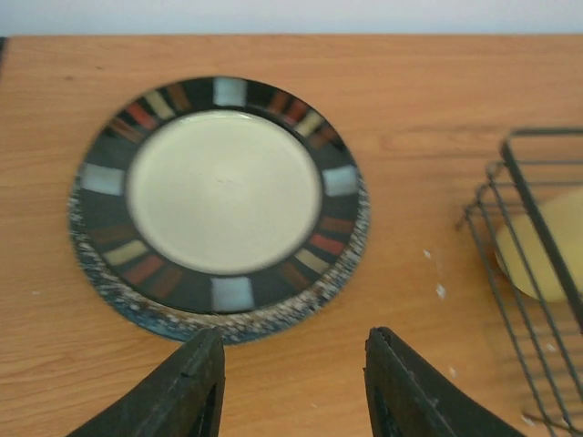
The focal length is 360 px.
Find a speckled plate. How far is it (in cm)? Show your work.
Location: (219, 202)
Opposite edges: (80, 260), (352, 158)
Span in the image = √((352 - 80)² + (260 - 158)²) = 290 px
True span ≈ 24.5 cm
Distance = focal length · true span / span in the image = 360 · 24.5 / 290 = 30.4 cm
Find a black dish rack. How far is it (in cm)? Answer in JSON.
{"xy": [539, 167], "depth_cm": 43.3}
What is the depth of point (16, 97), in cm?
38.0
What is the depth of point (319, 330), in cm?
30.7
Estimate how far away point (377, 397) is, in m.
0.087
